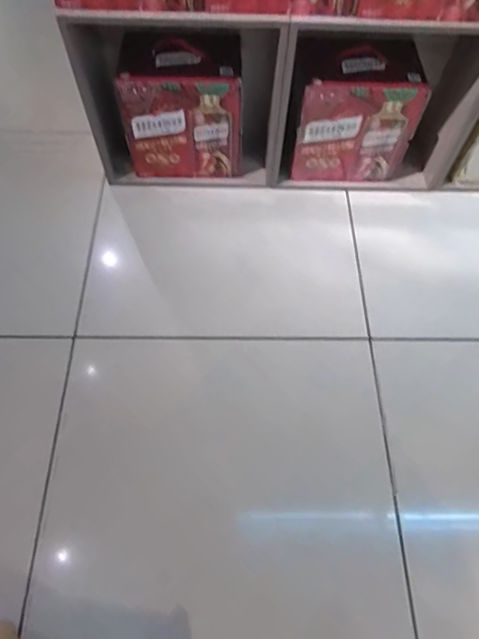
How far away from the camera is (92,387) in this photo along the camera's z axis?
95.0 cm

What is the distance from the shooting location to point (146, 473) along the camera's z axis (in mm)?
965

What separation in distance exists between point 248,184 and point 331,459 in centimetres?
66.9

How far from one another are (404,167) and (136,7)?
28.63 inches

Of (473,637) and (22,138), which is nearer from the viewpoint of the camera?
(473,637)

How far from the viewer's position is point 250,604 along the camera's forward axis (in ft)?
2.77

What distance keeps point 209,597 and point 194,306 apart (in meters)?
0.61

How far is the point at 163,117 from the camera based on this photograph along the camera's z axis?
3.179 feet

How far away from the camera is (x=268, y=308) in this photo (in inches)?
42.41

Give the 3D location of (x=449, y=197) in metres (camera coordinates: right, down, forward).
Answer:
(0.514, -0.300, 1.116)

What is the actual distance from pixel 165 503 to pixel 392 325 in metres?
0.64

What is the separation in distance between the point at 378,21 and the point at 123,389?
83.1 cm

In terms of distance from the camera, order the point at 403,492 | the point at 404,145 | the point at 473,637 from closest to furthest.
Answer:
the point at 473,637, the point at 403,492, the point at 404,145

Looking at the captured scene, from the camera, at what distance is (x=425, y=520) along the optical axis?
0.86 metres

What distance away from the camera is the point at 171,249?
112.8 cm

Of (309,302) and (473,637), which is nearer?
(473,637)

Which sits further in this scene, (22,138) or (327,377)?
(22,138)

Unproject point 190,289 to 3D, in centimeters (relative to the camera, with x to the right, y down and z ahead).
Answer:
(-11.9, -7.2, 111.8)

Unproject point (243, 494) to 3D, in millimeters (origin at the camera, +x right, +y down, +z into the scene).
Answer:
(8, 360, 935)

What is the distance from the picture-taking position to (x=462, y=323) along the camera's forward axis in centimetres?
101.7

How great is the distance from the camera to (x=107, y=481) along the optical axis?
3.129ft

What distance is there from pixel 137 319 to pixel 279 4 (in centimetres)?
70.6

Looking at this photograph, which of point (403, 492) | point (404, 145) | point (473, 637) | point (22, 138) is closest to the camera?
point (473, 637)
